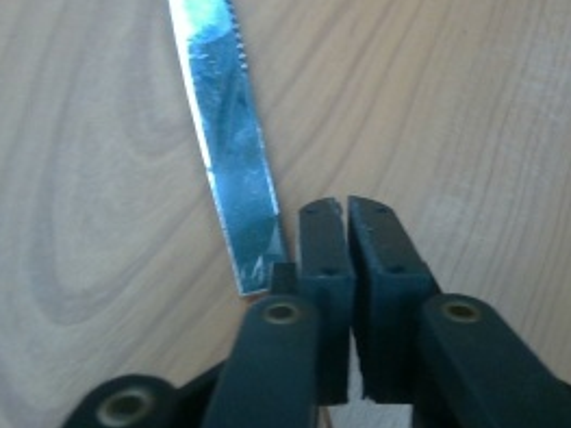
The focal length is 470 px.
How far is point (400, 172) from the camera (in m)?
0.13
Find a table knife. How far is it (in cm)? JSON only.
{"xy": [224, 118], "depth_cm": 12.1}
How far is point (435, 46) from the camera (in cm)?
13.1
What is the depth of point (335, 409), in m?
0.12
